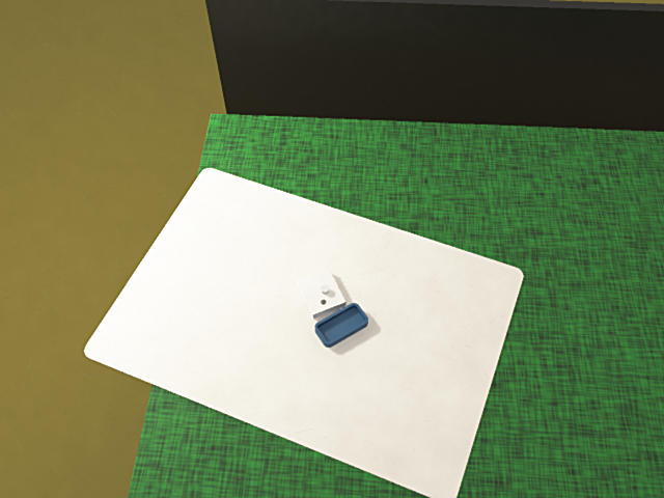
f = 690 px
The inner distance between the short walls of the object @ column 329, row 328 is 7 centimeters.
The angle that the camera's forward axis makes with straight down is 33°.
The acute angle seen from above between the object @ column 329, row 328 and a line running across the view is 32°.
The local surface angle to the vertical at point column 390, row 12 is 0°.
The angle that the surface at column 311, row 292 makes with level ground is 0°.
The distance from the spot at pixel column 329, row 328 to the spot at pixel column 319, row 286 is 7 centimeters.
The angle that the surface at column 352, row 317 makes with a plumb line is 90°.
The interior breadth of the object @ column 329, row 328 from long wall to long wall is 3 centimeters.
